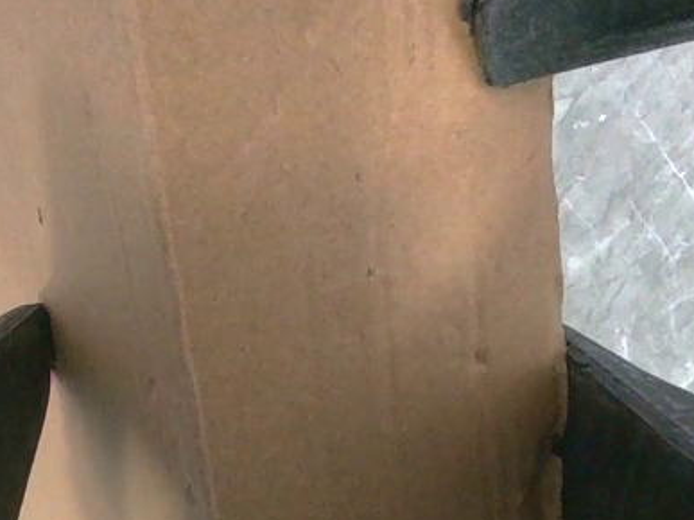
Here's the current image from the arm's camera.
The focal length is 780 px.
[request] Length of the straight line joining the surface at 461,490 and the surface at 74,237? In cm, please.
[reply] 6.3
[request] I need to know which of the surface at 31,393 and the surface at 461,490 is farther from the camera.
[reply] surface at 31,393
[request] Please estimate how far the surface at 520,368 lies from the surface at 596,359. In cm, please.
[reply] 1.9
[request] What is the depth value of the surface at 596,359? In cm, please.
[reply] 11.6
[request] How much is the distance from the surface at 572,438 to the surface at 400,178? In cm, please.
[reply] 5.4
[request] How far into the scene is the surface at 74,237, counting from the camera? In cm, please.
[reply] 10.7
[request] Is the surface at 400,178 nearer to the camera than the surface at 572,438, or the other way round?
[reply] surface at 400,178
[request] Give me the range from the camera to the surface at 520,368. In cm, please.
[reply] 10.3
